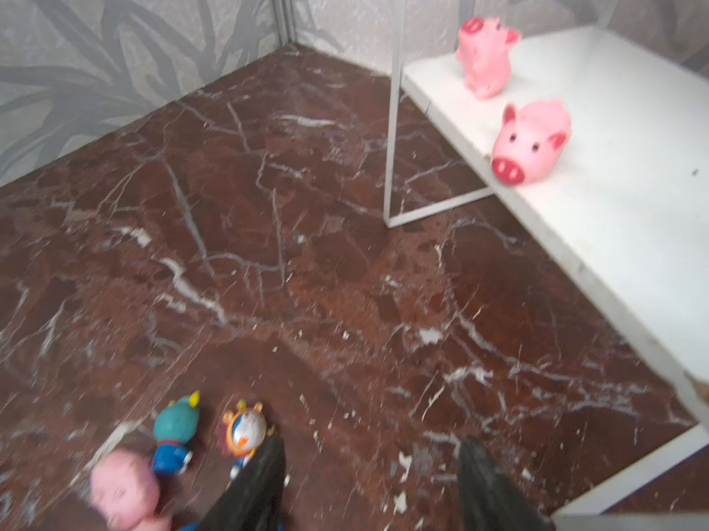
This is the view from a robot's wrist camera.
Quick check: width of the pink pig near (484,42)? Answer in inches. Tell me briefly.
From the image, the width of the pink pig near (484,42) is estimated at 1.3 in.
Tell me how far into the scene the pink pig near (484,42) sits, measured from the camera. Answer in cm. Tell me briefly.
The pink pig near (484,42) has a depth from the camera of 18.7 cm.
